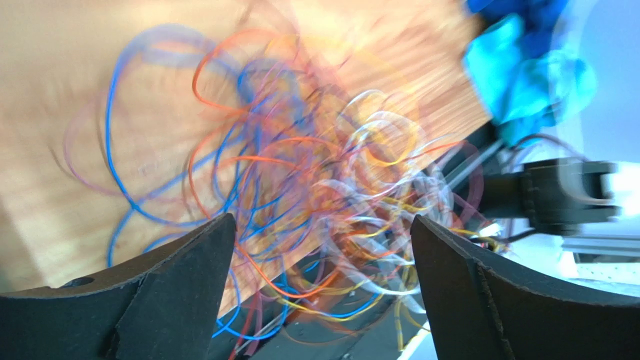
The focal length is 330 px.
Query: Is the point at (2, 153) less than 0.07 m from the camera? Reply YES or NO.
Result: NO
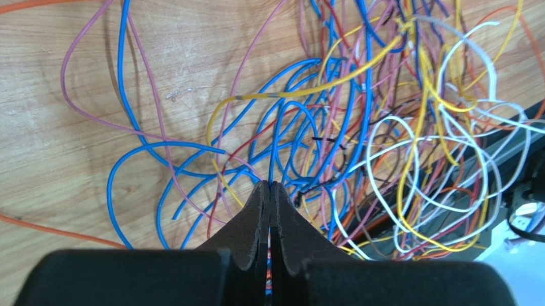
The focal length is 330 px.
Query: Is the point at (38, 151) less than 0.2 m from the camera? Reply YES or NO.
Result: YES
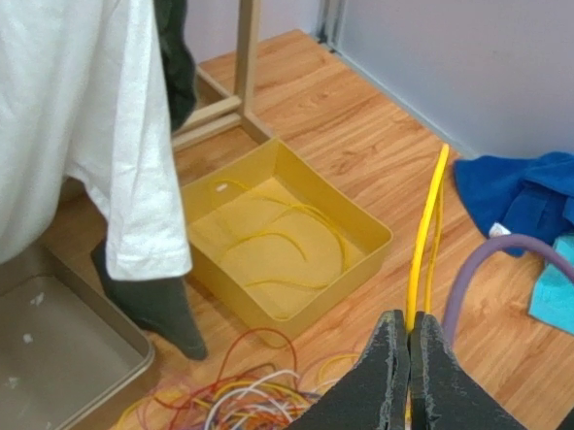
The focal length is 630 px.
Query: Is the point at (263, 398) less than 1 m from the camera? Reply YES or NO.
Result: YES
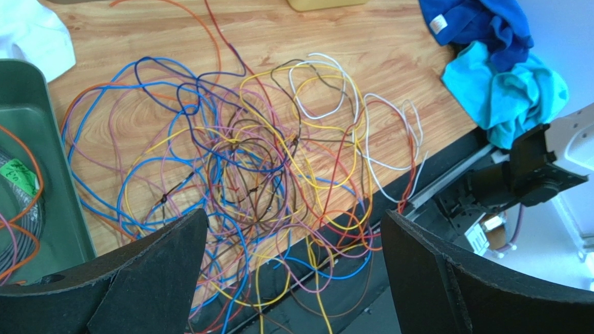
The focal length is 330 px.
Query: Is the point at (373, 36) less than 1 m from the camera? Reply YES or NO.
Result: YES
